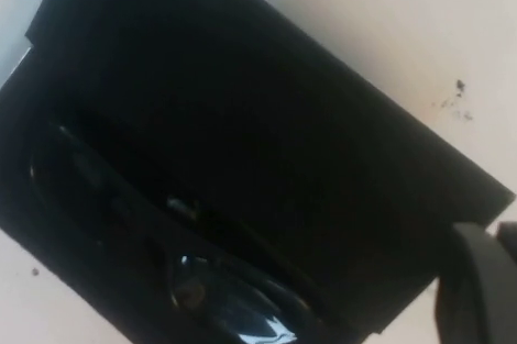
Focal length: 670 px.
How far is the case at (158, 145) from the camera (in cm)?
25.7
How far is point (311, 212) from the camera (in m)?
0.242
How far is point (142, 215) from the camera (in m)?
0.258
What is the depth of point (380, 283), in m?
0.236
